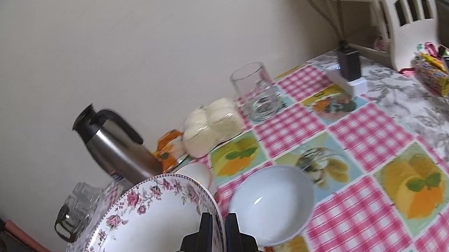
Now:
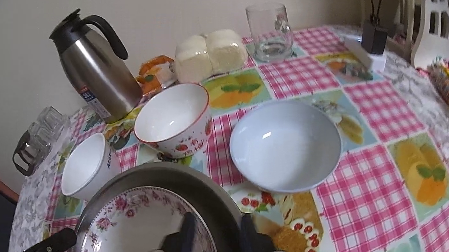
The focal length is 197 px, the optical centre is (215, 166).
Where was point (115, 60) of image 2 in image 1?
[133, 145]
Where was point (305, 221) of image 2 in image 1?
out of view
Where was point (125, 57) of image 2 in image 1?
[141, 142]
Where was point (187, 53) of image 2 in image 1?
[192, 131]
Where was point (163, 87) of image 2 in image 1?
[179, 162]
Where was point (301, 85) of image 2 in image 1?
[291, 137]
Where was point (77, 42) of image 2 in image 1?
[98, 132]
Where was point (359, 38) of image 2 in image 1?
[338, 67]
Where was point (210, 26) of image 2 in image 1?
[208, 93]
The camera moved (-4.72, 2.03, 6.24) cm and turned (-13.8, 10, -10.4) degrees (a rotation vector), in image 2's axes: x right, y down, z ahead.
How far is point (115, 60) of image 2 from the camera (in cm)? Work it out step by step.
Match in image 1: (133, 145)
Lens distortion: too large to triangulate
Estimated depth ≈ 33.3 cm
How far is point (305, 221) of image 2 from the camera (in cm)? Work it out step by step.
Match in image 1: out of view, so can't triangulate
Estimated depth ≈ 18.6 cm
